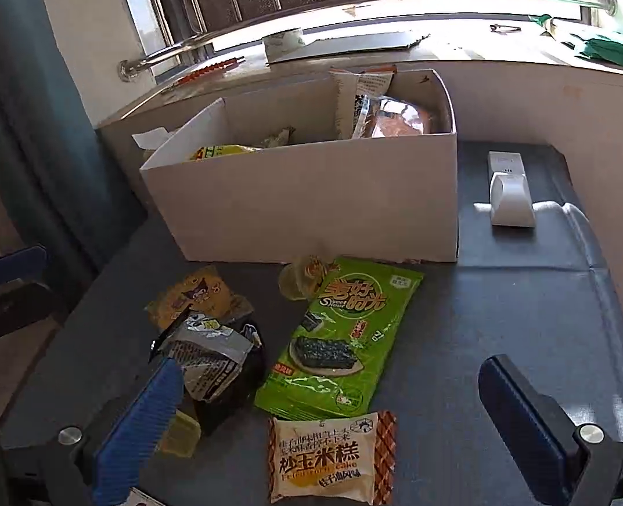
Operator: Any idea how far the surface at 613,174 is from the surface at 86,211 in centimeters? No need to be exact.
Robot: 98
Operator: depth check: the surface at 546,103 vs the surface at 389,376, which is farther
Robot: surface at 546,103
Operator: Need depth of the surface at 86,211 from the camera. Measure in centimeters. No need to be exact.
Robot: 66
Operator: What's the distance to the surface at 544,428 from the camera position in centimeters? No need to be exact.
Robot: 6
